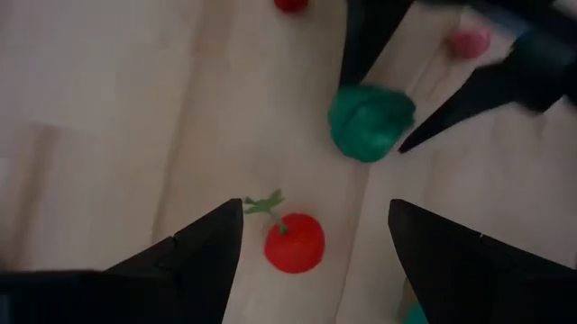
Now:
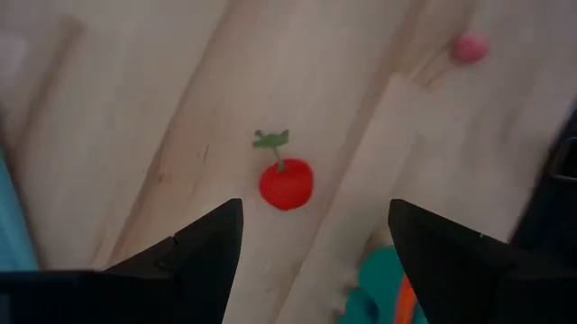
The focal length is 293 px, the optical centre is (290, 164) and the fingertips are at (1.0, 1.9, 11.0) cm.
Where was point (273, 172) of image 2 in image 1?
[275, 234]
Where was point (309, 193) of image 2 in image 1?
[321, 250]
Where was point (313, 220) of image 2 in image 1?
[335, 277]
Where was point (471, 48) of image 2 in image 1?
[471, 41]
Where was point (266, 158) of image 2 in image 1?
[265, 221]
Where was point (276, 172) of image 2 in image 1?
[278, 234]
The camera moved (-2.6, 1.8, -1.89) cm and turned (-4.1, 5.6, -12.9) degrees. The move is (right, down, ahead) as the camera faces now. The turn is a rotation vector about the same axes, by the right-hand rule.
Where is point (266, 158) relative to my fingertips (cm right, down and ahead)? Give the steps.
Match in image 1: (265, 221)
Lens distortion: small
Corrected for the turn = (265, 221) rotated by (4.1, -5.6, 12.9) degrees = (227, 190)
Shift in x = 227 − 266 = -39 px
Pixels from centre = 227 − 290 = -63 px
Depth = (focal length × move right − pixels from centre × move ahead) / shift = (293 × (-2.6) − (-63) × (-1.89)) / (-39) = (-761.8 − 119.07) / (-39) = -880.87 / (-39) = 22.6 cm
Right of the camera = (x − centre x) × depth / focal length = (266 − 290) × 22.6 / 293 = -1.9 cm
Down from the camera = (y − centre y) × depth / focal length = (158 − 164) × 22.6 / 293 = -0.5 cm
Offset = (right, down, depth) − fingertips = (-1.9, -0.5, 22.6) − (1.0, 1.9, 11.0) = (-2.9, -2.4, 11.6) cm
If I closed now, would that point be between the fingertips? no
